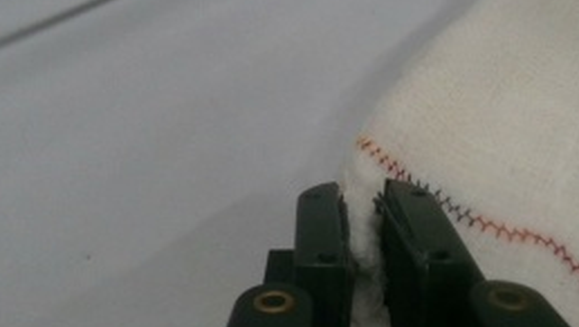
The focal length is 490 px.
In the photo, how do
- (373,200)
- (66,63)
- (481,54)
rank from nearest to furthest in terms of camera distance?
1. (373,200)
2. (481,54)
3. (66,63)

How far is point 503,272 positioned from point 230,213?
0.204 ft

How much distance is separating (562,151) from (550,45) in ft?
0.113

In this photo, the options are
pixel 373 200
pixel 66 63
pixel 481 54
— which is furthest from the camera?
pixel 66 63

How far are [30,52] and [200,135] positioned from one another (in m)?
0.053

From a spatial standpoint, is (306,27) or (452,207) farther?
(306,27)

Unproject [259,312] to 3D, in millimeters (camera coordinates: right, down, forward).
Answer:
(-4, 20, 65)

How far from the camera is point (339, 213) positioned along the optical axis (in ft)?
0.288

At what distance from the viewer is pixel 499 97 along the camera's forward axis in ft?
0.348

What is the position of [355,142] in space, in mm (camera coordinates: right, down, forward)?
(14, -4, 99)

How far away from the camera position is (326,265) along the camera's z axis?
0.072 meters

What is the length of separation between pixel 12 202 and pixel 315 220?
0.074 metres

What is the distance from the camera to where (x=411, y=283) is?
0.240 feet

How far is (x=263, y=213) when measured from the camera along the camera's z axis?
0.386 ft

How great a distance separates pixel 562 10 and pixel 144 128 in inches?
4.52

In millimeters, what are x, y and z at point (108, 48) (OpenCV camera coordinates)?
(-50, -32, 140)

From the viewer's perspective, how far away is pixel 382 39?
0.151m

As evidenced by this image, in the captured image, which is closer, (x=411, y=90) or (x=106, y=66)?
(x=411, y=90)

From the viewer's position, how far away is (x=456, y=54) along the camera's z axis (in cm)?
11.1

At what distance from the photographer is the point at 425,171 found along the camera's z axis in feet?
0.311

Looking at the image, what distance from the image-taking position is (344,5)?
6.17 inches

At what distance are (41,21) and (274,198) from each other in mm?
85
